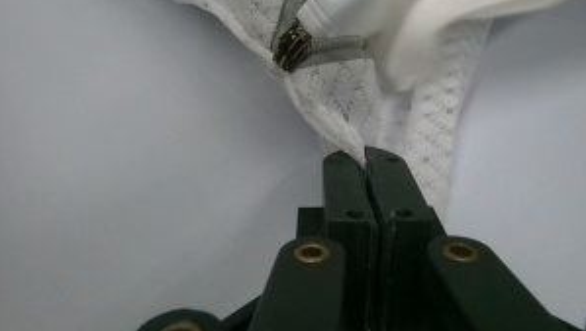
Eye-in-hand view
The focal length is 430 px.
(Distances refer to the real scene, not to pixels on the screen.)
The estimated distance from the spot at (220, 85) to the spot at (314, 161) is 0.052m.
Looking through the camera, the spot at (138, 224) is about 0.118m away.
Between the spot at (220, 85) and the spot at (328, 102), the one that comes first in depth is the spot at (328, 102).
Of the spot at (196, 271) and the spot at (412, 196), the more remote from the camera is the spot at (196, 271).
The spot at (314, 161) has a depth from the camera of 0.108m.
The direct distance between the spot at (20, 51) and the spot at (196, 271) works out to 0.112m.
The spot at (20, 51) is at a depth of 0.158m.
